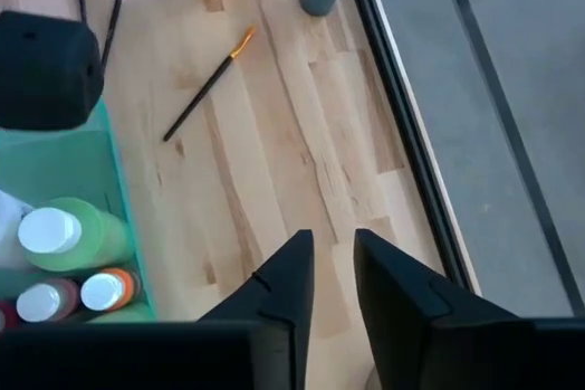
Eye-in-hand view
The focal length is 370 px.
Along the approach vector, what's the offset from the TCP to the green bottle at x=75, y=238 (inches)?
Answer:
Approximately 4.2 in.
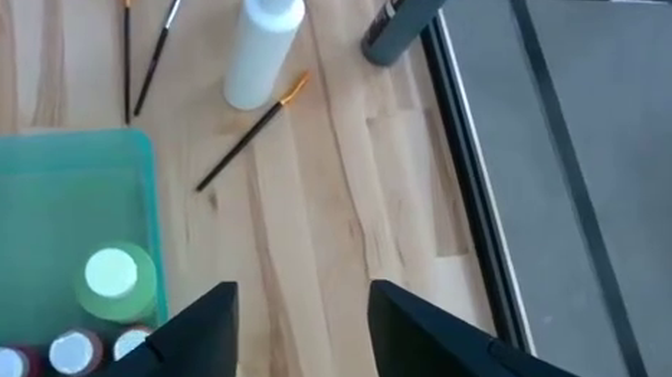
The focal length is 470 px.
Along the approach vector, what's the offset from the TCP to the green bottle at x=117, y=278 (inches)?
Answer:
Approximately 5.5 in.
